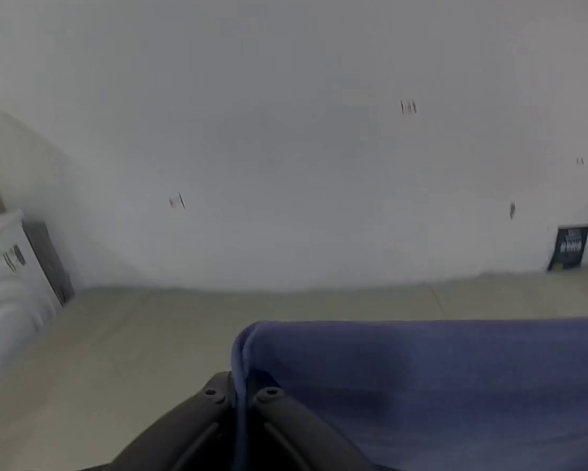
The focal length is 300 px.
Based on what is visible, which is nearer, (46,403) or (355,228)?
(46,403)

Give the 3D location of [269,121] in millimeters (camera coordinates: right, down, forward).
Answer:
(-54, -287, 728)

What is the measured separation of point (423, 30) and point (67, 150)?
3.651 feet

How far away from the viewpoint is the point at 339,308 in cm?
75.1

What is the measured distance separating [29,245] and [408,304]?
127.3 centimetres

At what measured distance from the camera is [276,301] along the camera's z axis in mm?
790

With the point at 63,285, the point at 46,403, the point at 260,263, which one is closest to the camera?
the point at 46,403

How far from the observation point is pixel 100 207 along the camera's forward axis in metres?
0.88

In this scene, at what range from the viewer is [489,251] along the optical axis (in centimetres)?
83.4

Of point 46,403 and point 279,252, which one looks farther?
point 279,252

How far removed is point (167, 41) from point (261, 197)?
50.4 centimetres

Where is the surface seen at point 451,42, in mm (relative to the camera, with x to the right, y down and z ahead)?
(412, -470, 597)

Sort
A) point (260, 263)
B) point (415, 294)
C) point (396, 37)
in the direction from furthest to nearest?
point (260, 263) > point (415, 294) > point (396, 37)

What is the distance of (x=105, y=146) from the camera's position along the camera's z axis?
778 mm

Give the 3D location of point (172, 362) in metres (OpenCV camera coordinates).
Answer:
(-0.263, 0.285, 0.594)

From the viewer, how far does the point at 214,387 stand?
93 mm

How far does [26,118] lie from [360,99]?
3.642ft

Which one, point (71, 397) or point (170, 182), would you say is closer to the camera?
point (71, 397)

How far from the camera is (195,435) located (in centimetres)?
6.5

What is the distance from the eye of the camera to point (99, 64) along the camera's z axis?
662mm

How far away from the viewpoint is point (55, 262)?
3.329 ft

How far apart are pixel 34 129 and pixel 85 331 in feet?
2.45

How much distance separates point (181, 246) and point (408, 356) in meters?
0.87
